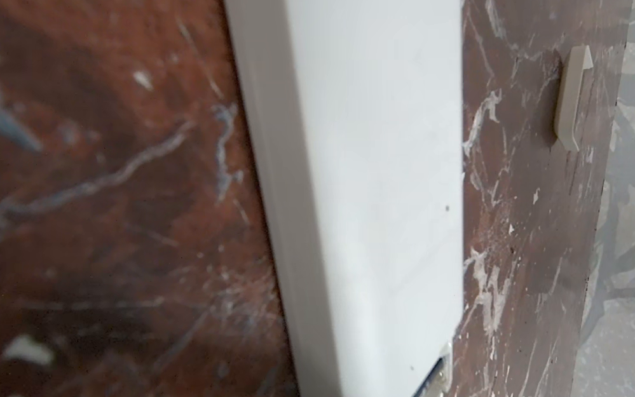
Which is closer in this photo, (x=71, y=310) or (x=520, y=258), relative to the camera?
(x=71, y=310)

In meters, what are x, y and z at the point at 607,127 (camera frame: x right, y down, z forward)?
(0.366, -0.083, 0.518)

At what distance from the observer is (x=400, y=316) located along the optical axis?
0.090 m

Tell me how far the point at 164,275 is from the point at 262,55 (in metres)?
0.033

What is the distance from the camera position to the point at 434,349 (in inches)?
4.17

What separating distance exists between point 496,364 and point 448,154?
0.167 m

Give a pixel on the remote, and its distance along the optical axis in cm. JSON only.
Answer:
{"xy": [344, 133], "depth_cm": 6.9}

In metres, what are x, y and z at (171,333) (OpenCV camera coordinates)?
(-0.022, 0.019, 0.066)

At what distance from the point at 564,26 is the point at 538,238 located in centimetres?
12.3

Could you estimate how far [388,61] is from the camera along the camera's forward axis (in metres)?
0.074

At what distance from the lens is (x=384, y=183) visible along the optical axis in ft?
0.259

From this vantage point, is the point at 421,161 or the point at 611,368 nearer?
the point at 421,161

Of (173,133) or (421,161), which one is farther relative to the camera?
(421,161)

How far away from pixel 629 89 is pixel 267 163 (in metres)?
0.716

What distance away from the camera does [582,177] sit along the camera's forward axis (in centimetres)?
39.5

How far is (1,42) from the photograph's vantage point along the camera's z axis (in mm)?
47

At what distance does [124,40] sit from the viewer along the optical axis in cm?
5.6

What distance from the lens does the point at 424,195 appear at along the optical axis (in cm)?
9.1
